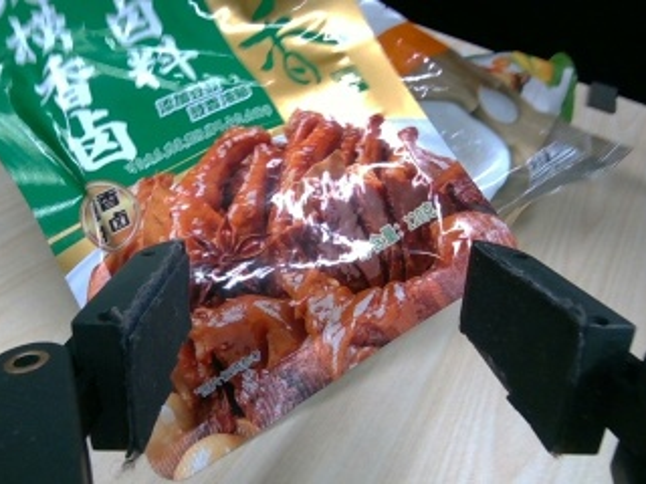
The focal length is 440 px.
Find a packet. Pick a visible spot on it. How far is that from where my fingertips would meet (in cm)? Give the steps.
Where the fingertips would meet: at (326, 271), depth: about 11.4 cm
Packet: at (212, 124), depth: about 17.0 cm
Forward = object depth - fingertip depth = 17.0 - 11.4 = 5.6 cm
Right of the fingertips: about -3.9 cm
Down from the fingertips: about -5.3 cm
Distance = sqrt(forward^2 + right^2 + down^2) = sqrt(5.6^2 + (-3.9)^2 + (-5.3)^2) = 8.6 cm
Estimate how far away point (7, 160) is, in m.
0.154
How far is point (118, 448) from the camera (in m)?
0.072
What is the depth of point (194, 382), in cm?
14.9
